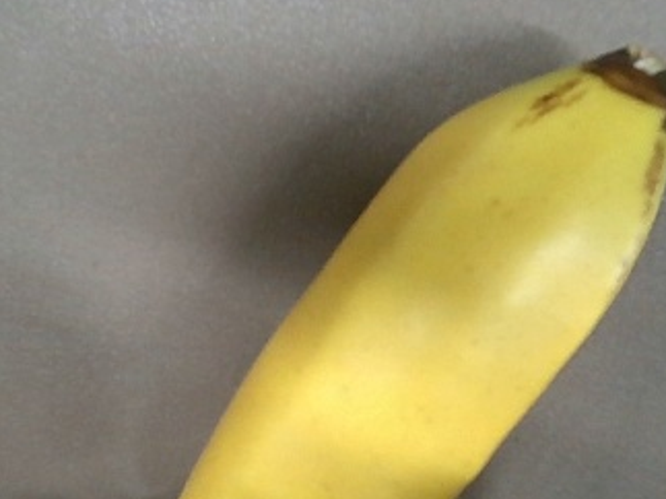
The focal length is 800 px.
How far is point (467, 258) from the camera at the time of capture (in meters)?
0.105

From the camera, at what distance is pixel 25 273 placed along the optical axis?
14.7 cm

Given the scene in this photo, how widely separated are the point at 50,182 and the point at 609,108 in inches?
3.70

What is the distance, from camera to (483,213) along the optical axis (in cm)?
10.5

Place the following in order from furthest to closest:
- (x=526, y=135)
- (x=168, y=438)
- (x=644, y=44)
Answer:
(x=168, y=438)
(x=644, y=44)
(x=526, y=135)

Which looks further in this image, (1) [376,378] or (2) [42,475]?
(2) [42,475]

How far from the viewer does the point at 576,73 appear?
11.0 centimetres

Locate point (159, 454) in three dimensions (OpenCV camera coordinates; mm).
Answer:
(-34, 40, 155)

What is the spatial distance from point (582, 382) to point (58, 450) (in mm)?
102

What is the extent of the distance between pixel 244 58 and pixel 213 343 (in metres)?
0.051

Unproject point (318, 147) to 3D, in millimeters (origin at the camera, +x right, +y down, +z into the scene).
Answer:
(-2, -17, 138)

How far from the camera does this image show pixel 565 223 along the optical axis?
0.104 meters

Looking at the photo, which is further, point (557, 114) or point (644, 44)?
point (644, 44)

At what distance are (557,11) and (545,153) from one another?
0.122ft

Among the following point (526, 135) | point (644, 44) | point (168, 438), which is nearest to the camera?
point (526, 135)

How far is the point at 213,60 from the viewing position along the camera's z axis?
0.444 ft

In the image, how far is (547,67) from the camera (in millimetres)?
133

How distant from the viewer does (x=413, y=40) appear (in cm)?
13.3

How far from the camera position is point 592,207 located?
105 mm

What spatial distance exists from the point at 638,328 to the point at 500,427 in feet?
0.144

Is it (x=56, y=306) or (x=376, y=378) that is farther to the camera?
(x=56, y=306)

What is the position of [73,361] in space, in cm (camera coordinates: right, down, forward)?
(-4.9, 2.1, 15.1)

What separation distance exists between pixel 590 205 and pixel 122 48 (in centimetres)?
8.1
